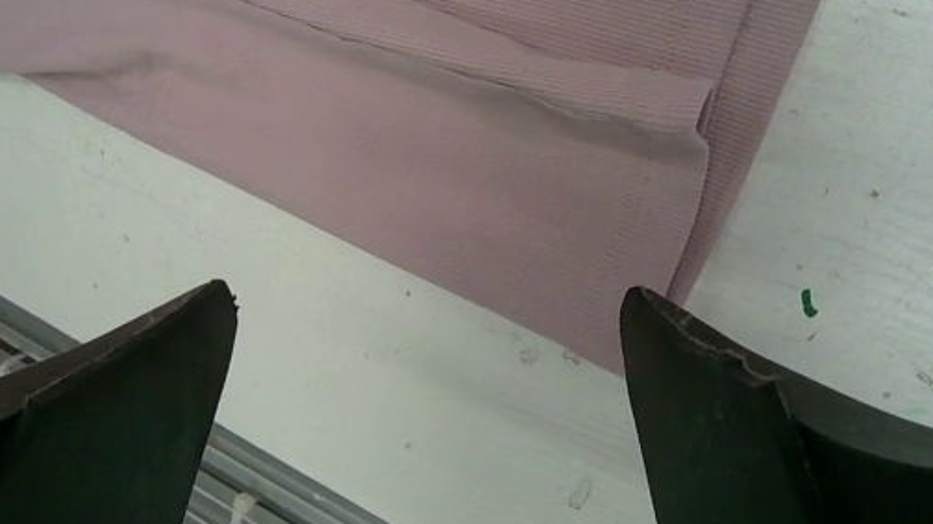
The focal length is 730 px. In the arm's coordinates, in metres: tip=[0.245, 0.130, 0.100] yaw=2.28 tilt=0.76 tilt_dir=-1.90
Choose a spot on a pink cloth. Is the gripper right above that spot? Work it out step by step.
Pink cloth: pixel (441, 8)
Spot straight below the gripper: (560, 213)
Offset right in the picture: about -0.041 m
Offset up in the picture: about 0.061 m
Picture right, in the arm's axes = (cos(yaw), sin(yaw)) = (cos(2.28), sin(2.28)) = (-0.651, 0.759)
Picture up, in the arm's axes = (-sin(yaw), cos(yaw)) = (-0.759, -0.651)
Move = offset right * picture right + offset up * picture up = -0.041 * (-0.651, 0.759) + 0.061 * (-0.759, -0.651) = (-0.020, -0.071) m
New position = tip + move = (0.245, 0.130) + (-0.020, -0.071) = (0.225, 0.059) m
Length of the move = sqrt((-0.020)^2 + (-0.071)^2) = 0.074 m
Lined up (within 0.02 m)? 0.074 >= 0.02, so no
